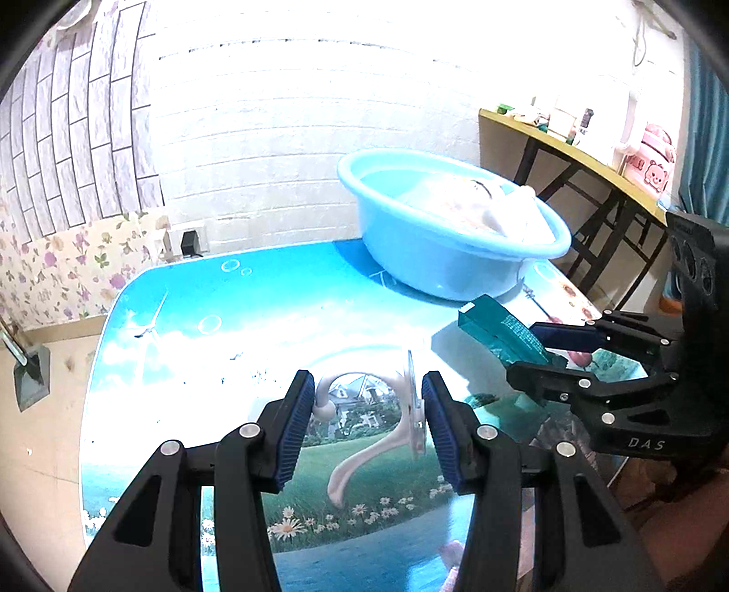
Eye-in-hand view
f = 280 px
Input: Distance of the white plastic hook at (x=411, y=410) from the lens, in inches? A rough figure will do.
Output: Estimated at 5in.
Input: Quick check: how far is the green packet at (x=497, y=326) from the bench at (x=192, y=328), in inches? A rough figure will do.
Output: 9in
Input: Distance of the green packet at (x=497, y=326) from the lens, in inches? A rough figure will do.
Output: I'd estimate 7in.
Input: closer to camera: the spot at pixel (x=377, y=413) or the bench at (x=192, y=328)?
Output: Going with the spot at pixel (x=377, y=413).
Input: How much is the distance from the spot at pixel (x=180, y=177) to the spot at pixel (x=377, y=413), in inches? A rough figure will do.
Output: Somewhere around 28in.
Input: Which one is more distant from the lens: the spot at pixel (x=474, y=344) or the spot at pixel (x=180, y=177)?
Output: Probably the spot at pixel (x=180, y=177).
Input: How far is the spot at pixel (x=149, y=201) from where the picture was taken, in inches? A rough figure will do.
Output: Roughly 21in.
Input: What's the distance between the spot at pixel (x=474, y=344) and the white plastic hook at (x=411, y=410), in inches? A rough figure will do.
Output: It's about 5in.
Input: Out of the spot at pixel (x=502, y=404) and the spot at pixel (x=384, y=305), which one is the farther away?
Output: The spot at pixel (x=384, y=305) is further.
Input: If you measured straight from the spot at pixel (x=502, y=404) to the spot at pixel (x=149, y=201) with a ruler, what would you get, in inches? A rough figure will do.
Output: Close to 33in.
